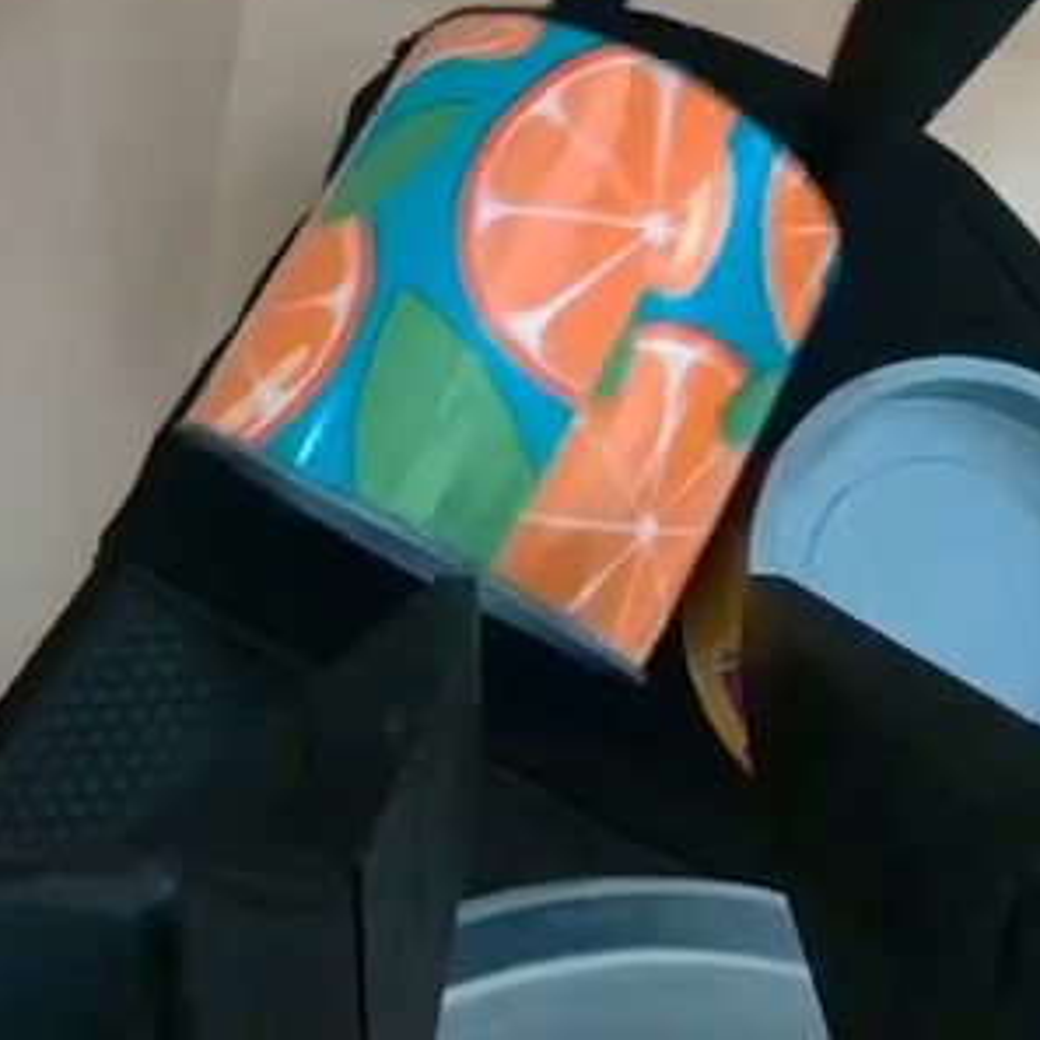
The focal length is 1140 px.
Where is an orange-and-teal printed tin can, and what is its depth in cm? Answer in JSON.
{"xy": [502, 369], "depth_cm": 11.4}
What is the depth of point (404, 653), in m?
0.087
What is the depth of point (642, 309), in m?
0.118
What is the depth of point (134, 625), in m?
0.151
